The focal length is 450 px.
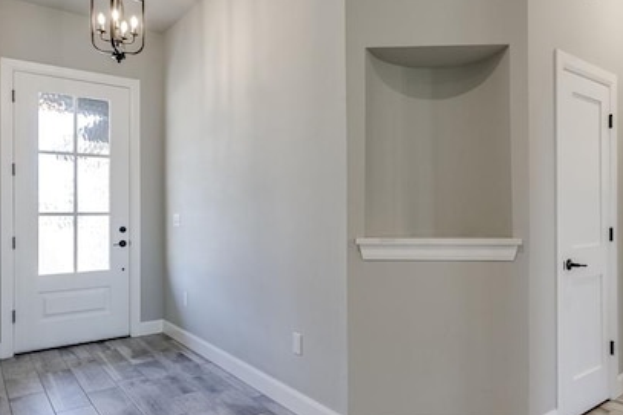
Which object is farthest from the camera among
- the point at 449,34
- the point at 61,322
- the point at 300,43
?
the point at 61,322

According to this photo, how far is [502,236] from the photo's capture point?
86.7 inches

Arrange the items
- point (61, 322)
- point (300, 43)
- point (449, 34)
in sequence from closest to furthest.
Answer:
point (449, 34)
point (300, 43)
point (61, 322)

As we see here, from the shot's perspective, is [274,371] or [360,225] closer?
[360,225]

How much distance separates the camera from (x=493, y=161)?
7.49ft

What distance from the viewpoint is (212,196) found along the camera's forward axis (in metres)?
3.76

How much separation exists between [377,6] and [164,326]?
11.9 ft

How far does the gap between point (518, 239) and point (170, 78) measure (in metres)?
3.64

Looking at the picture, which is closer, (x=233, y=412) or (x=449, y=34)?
(x=449, y=34)

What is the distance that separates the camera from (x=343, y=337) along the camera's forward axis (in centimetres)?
232

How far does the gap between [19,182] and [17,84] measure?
812 mm

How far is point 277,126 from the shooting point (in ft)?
9.50

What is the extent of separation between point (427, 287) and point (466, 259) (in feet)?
0.78

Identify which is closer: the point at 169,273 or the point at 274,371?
the point at 274,371

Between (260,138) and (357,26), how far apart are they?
1.05 metres

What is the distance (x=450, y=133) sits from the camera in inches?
96.6

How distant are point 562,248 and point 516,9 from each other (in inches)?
49.5

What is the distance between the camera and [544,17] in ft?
7.36

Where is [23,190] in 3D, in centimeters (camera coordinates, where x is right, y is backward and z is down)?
(-236, -415, -13)

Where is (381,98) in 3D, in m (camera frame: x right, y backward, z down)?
(0.39, -2.43, -0.58)

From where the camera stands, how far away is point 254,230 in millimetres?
3152

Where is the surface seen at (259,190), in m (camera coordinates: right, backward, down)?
(-0.33, -3.10, -0.11)

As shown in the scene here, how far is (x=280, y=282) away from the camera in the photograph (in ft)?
9.39
